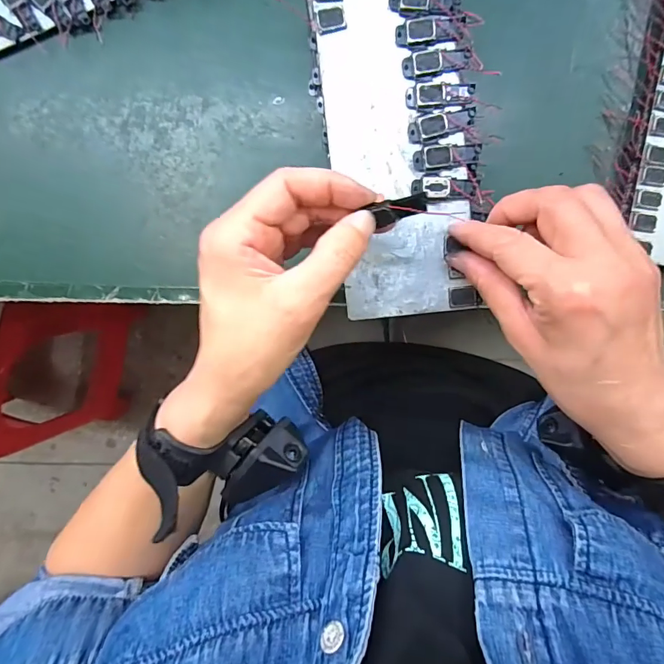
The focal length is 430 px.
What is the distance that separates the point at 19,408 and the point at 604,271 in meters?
1.29

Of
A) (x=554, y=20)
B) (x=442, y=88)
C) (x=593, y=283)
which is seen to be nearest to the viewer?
(x=593, y=283)

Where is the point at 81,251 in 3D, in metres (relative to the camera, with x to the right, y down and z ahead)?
(-0.191, -0.063, 0.343)

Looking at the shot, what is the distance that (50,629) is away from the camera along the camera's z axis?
0.26 metres

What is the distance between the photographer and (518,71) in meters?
0.29

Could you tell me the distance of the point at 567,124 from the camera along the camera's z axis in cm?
29.5

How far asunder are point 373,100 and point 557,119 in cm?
14.6

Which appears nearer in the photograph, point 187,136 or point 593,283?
point 593,283

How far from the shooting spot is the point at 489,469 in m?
0.25

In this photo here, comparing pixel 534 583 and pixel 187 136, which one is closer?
pixel 534 583

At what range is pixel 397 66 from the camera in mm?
244

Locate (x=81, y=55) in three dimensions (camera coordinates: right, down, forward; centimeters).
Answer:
(-18.0, -20.0, 31.4)

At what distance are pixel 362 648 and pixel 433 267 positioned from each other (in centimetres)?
19.0

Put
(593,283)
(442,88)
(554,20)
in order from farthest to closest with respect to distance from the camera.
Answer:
(554,20) > (442,88) > (593,283)

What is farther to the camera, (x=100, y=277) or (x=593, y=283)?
(x=100, y=277)

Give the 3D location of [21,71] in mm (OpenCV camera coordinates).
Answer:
(-224, -190, 319)

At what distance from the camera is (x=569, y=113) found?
0.962ft

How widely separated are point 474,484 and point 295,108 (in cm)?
27.6

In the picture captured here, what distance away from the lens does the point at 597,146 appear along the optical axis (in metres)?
0.29

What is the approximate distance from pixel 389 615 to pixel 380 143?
0.24 m

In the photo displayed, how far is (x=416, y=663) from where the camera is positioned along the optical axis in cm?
16.3

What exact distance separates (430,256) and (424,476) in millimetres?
131

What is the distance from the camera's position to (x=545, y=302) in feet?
0.64
